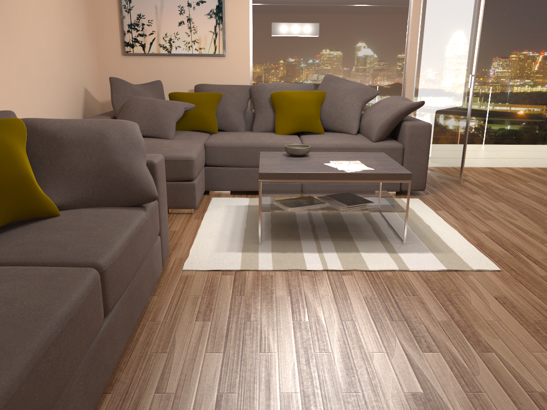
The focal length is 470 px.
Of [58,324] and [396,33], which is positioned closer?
[58,324]

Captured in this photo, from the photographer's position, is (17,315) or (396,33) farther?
(396,33)

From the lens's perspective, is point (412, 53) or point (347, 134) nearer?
point (347, 134)

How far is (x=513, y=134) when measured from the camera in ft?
31.4

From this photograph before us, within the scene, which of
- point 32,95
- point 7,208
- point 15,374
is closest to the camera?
point 15,374

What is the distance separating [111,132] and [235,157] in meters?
2.17

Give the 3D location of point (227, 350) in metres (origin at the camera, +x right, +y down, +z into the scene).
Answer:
(-0.22, 0.69, 2.25)

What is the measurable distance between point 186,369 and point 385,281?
56.4 inches

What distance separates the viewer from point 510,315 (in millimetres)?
2593

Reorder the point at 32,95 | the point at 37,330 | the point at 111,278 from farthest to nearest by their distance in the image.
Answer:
the point at 32,95, the point at 111,278, the point at 37,330

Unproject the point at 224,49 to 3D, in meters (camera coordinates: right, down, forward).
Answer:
(-0.60, -1.92, 5.84)

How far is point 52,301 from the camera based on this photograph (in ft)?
5.05

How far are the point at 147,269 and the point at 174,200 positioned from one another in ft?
5.65

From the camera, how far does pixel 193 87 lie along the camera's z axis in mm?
5992

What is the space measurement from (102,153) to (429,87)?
447 cm

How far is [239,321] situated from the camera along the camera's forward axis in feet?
8.21

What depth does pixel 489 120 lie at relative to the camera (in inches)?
379

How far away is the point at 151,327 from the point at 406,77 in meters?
4.82

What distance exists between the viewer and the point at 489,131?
9.69 meters

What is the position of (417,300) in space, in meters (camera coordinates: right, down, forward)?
(0.84, 0.55, 2.75)

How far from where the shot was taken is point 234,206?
4501 millimetres

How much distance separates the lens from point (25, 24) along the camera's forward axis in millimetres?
4123

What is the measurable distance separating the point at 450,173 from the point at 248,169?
2520 millimetres
